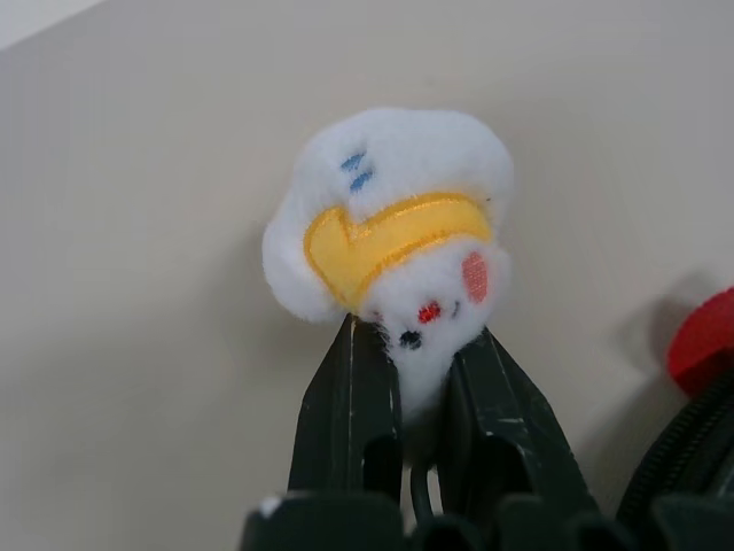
Input: How far is point (333,256) located from the white plush charm at (390,235) (cm)? A rough figure will do. Don't use digits.
Output: one centimetre
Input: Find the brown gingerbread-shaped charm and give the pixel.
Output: not in view
